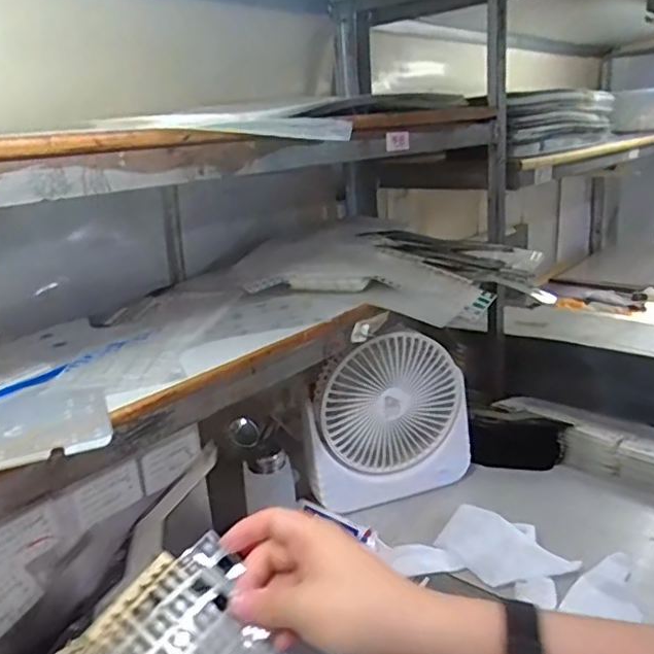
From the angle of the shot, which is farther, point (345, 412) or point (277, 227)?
point (277, 227)

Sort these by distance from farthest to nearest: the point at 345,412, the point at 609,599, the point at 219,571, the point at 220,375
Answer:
the point at 345,412
the point at 609,599
the point at 220,375
the point at 219,571

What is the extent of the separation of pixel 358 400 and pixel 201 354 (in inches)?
9.35

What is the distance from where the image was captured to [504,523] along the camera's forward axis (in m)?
0.613

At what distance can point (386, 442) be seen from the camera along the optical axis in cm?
69.9

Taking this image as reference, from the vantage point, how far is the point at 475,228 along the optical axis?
134.8 cm

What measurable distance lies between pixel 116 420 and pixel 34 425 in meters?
0.049

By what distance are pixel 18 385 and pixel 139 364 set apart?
85 mm

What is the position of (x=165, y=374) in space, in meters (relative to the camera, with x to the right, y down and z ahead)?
(-0.121, 0.035, 0.448)

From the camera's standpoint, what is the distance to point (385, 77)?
1040mm

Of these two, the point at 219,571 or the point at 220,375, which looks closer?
the point at 219,571

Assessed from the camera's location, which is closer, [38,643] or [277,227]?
[38,643]

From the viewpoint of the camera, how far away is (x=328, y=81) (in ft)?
2.937

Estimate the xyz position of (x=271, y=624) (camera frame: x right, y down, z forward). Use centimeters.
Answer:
(-3.4, 18.4, 37.3)

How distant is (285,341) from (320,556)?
0.192 meters

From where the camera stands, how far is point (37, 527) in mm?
460

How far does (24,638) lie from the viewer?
470 millimetres

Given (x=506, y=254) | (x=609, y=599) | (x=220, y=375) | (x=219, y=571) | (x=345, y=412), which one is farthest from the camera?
(x=506, y=254)

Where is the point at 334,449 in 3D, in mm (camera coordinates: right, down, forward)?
(8, 138, 679)

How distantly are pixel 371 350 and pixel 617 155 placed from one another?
2.964 feet

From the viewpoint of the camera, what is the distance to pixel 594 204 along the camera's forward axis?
6.661 ft

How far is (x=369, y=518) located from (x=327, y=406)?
13.6cm

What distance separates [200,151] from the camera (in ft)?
1.358
